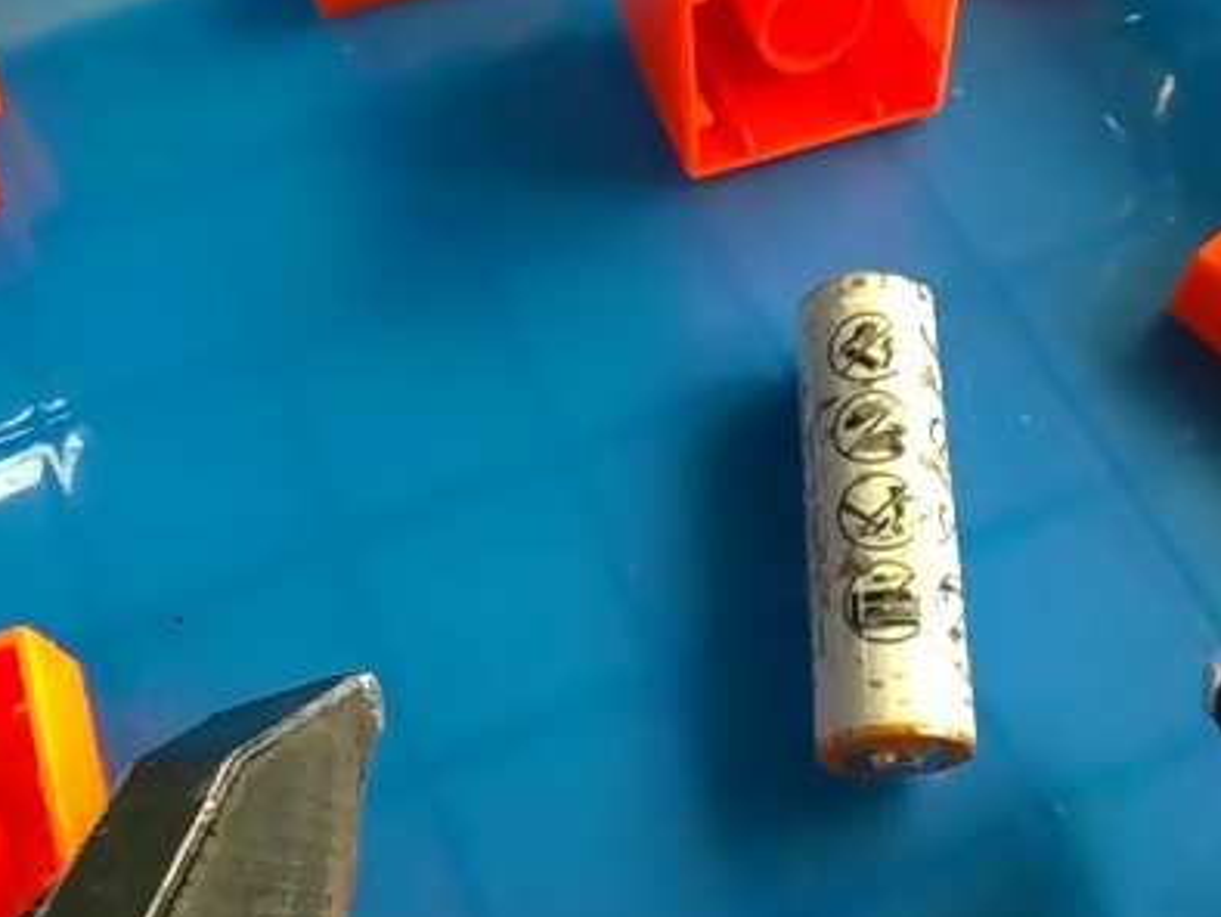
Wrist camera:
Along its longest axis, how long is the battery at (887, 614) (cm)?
4.8 centimeters
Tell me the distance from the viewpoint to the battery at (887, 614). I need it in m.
0.105 meters
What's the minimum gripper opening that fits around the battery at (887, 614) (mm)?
13 millimeters
